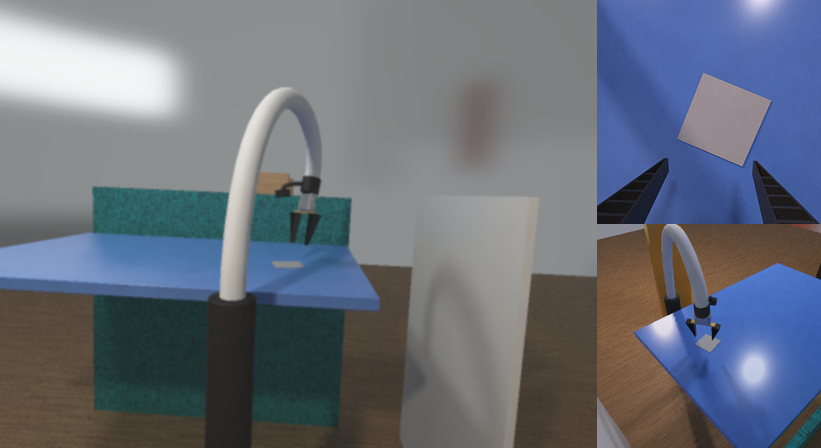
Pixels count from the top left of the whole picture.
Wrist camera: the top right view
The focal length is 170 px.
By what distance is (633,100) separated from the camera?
0.705 ft

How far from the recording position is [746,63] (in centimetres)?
19.4

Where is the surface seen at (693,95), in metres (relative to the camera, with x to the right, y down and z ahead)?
(-0.019, -0.020, 0.205)

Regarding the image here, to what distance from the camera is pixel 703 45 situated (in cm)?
19.9

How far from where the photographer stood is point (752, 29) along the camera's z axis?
19.1cm

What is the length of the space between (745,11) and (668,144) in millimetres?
184

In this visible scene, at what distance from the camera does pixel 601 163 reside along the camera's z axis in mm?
226

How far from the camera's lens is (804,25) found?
0.601 ft

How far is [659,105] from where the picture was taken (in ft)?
0.692

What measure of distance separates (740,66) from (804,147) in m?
0.123

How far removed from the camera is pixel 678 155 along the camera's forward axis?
0.212 metres

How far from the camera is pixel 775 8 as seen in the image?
0.186 metres

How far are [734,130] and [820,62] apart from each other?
4.98 inches

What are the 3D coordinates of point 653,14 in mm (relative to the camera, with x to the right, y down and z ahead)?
(-66, -116, 204)

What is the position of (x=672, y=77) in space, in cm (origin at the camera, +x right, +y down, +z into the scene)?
(-4.4, -4.2, 20.7)
